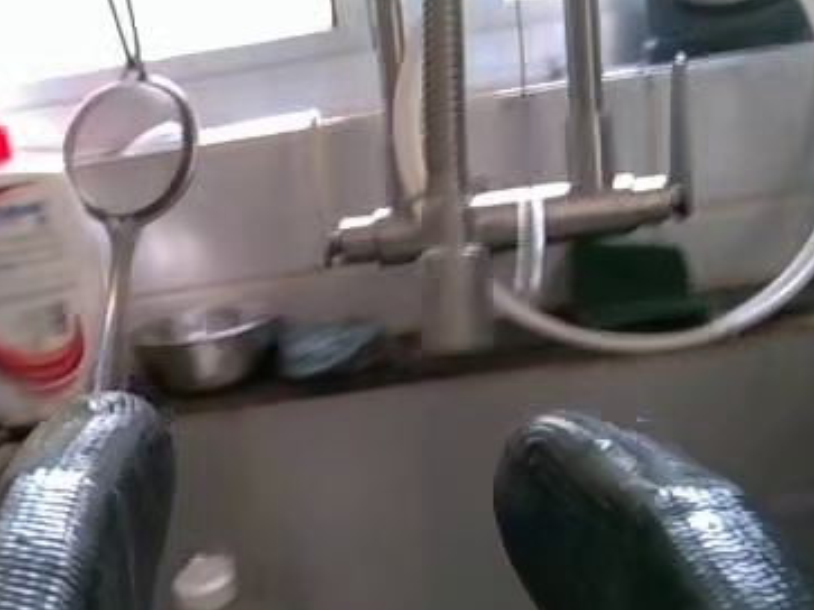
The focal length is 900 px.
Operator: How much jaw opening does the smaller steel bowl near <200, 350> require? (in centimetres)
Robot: I'd estimate 7.1 centimetres.
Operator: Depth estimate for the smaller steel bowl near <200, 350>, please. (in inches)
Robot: Around 18.5 inches.
